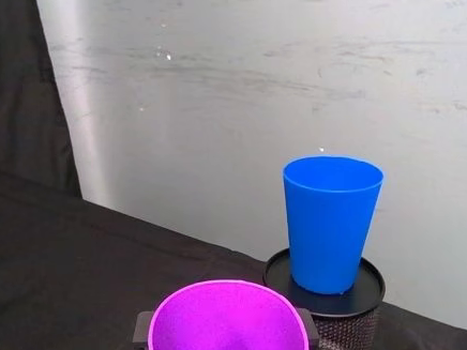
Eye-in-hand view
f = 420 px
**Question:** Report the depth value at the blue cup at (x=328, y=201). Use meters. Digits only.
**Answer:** 0.249

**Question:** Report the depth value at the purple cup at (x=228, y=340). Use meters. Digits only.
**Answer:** 0.165

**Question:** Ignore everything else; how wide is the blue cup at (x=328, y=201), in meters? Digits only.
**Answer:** 0.050

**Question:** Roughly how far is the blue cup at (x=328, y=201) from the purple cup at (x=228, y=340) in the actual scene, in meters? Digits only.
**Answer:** 0.119

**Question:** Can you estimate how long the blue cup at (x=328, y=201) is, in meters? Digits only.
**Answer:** 0.095

